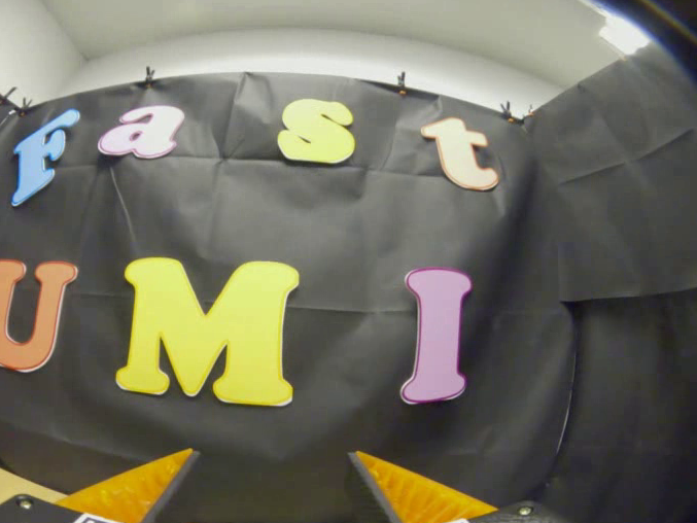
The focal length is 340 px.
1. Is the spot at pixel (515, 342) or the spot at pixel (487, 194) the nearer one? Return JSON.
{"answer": "spot at pixel (515, 342)"}
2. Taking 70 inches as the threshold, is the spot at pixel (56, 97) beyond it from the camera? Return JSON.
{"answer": false}
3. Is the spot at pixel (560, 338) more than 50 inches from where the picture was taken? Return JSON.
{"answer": false}
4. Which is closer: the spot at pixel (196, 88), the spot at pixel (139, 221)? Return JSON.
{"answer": "spot at pixel (139, 221)"}
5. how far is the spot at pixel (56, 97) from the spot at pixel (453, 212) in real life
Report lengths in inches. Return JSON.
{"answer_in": 55.3}
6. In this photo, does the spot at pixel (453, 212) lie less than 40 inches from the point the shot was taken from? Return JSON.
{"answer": true}
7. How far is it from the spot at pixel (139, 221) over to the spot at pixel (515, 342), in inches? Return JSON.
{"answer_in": 35.8}
